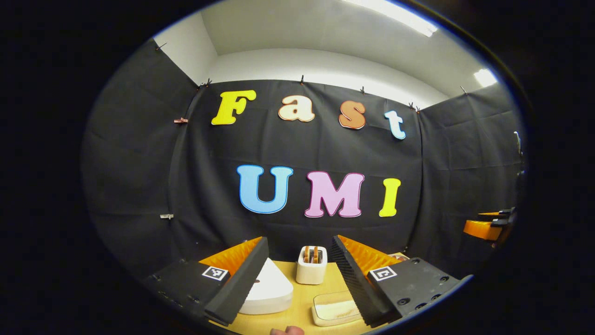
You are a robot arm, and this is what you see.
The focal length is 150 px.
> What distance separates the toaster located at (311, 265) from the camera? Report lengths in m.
about 0.485 m
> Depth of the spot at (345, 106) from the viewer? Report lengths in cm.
about 91.7 cm
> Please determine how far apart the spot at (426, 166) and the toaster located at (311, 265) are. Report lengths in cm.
about 109.8 cm
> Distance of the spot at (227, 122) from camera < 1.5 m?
yes
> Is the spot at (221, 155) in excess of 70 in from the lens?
no
